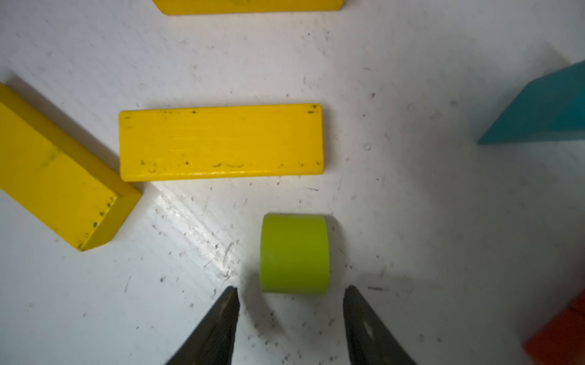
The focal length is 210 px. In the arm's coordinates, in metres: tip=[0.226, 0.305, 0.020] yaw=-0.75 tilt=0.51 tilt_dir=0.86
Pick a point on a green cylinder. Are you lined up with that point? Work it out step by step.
Green cylinder: pixel (295, 242)
Going straight down, the gripper lands at: (292, 288)
Error right in the picture ≈ 0.002 m
Error up in the picture ≈ 0.025 m
Picture right, in the arm's axes = (cos(yaw), sin(yaw)) = (cos(-0.75), sin(-0.75)) = (0.732, -0.682)
Picture up, in the arm's axes = (-sin(yaw), cos(yaw)) = (0.682, 0.732)
Move = error right × picture right + error up × picture up = 0.002 × (0.732, -0.682) + 0.025 × (0.682, 0.732) = (0.019, 0.017) m
Goal = tip + move = (0.226, 0.305) + (0.019, 0.017) = (0.245, 0.322) m
Length of the move = √(0.019² + 0.017²) = 0.025 m
Lined up (within 0.02 m)? 0.025 ≥ 0.02, so no
